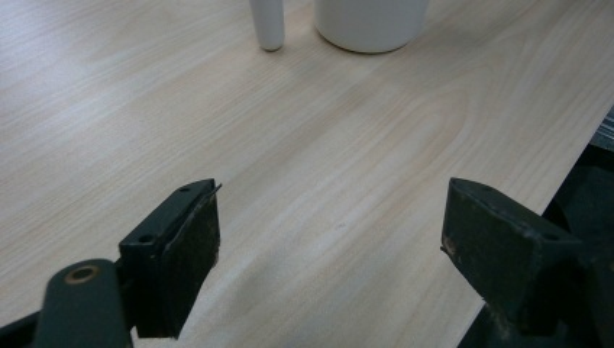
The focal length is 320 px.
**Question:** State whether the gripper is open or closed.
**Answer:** It is open.

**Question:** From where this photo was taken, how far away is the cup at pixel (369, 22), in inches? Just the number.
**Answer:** 6.9

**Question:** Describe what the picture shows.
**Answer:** Two dark gripper fingers reach over a light wood-look table, with the lower parts of a white rounded object and a slim white object visible at the top edge.

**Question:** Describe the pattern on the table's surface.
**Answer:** It has a pale wood-grain pattern with fine streaks.

